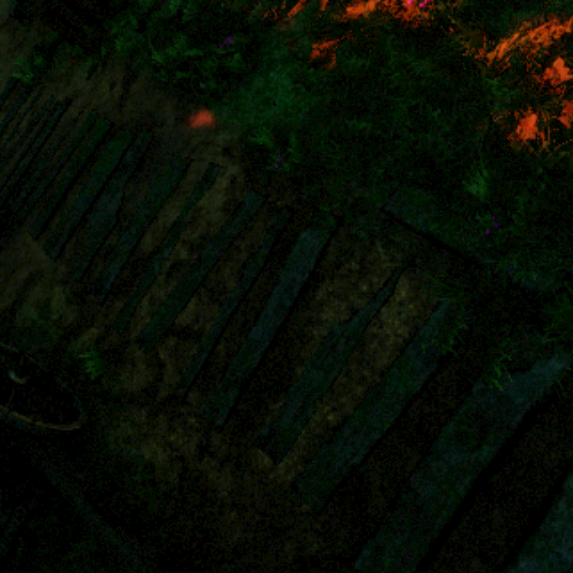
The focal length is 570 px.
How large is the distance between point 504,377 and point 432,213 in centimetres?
96

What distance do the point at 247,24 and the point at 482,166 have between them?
273cm

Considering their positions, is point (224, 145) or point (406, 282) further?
point (224, 145)

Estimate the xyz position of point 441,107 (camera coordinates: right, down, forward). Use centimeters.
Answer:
(94, -112, 356)

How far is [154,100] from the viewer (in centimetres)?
538

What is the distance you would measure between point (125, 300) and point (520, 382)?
2.91 m

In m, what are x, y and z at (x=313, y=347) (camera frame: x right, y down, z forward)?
(0.14, 0.34, 3.64)

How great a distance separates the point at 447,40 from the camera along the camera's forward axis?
3686 mm

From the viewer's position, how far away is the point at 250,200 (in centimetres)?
426

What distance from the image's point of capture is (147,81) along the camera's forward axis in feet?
18.1

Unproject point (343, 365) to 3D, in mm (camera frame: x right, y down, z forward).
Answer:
(299, 417, 3506)

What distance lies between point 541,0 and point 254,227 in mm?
2323

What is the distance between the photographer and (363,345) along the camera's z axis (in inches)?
137

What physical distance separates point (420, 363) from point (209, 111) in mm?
2820

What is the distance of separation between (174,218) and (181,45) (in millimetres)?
1679

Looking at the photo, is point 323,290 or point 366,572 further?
point 323,290

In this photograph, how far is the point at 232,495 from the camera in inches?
141

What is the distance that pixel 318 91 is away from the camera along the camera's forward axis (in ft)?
13.5

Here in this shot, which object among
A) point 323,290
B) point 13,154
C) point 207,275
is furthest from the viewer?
point 13,154

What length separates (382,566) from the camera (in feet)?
10.1

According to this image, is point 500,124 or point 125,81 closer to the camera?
point 500,124

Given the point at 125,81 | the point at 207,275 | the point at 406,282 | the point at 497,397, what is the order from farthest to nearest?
the point at 125,81 > the point at 207,275 > the point at 406,282 > the point at 497,397

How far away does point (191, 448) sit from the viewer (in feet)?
12.5
